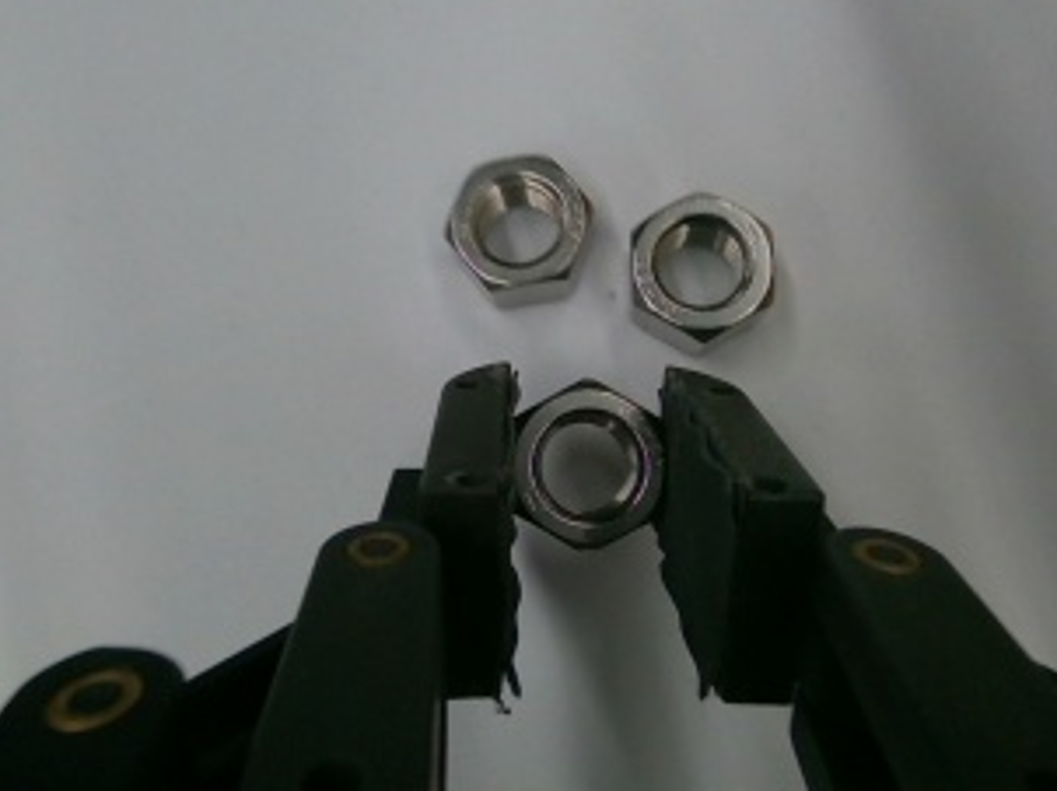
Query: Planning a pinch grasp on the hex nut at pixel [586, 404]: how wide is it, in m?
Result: around 0.02 m
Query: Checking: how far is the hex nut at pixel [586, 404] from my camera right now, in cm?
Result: around 9 cm
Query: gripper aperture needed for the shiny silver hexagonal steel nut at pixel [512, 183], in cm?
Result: around 2 cm
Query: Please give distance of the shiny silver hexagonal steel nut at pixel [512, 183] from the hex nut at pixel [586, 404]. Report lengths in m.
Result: around 0.05 m
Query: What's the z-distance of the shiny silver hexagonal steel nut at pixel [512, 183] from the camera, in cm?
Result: around 12 cm
